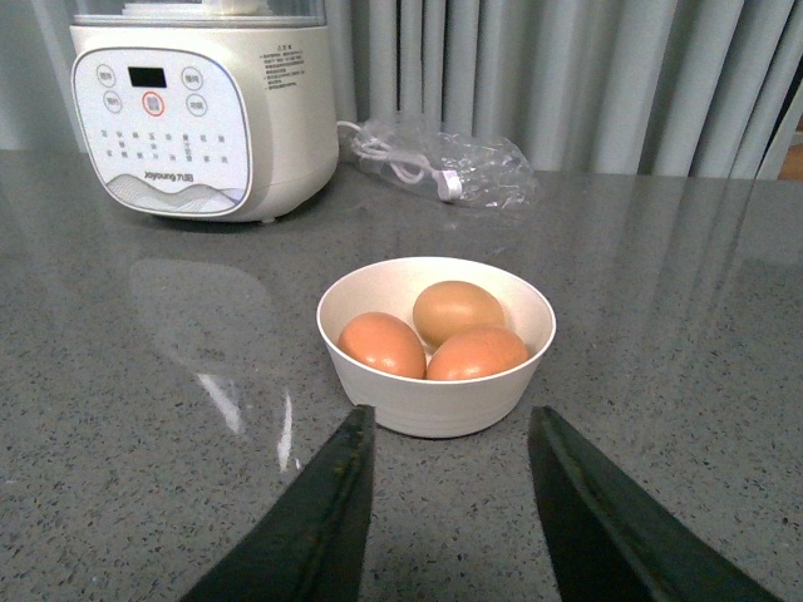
**Please check if the fingers are aligned to the bowl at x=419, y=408 within 5 centimeters. (yes/no)**
no

**How far past the fingertips, in the pointing direction, is the bowl?**
To be level with the bowl, the gripper must still advance 9.0 centimeters.

